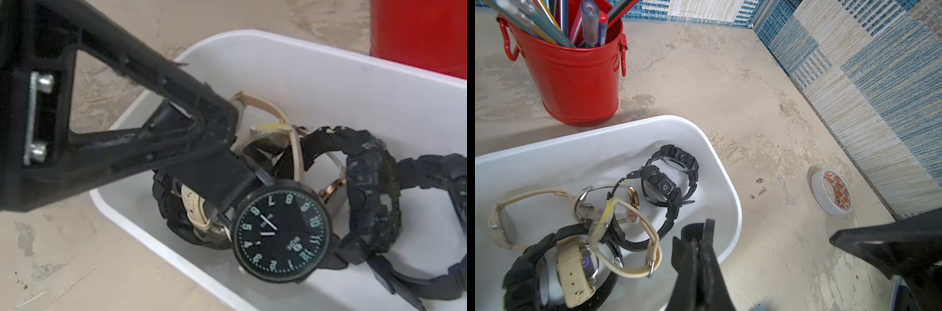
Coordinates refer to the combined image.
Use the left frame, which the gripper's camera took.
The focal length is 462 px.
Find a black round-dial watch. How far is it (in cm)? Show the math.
Location: (278, 234)
Opposite edges: (258, 188), (303, 279)
Span in pixels = √((303 − 258)² + (279 − 188)²) = 102 px
Physical span ≈ 4.4 cm
Distance = focal length × physical span / span in pixels = 462 × 4.4 / 102 = 19.9 cm
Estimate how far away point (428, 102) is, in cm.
27.2
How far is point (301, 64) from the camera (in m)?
0.323
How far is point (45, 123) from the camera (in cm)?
14.8
